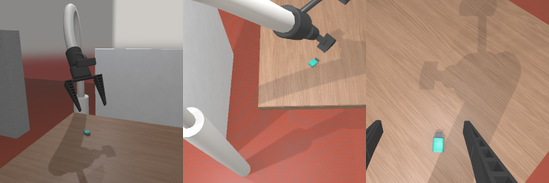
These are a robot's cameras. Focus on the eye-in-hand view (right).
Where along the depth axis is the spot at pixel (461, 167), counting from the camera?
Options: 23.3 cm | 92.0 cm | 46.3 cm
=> 23.3 cm
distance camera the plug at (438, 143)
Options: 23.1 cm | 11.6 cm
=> 23.1 cm
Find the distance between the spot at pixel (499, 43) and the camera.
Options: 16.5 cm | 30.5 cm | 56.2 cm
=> 30.5 cm
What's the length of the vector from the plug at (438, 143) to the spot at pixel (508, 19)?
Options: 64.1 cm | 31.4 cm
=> 31.4 cm
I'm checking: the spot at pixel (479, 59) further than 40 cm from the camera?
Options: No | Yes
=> No
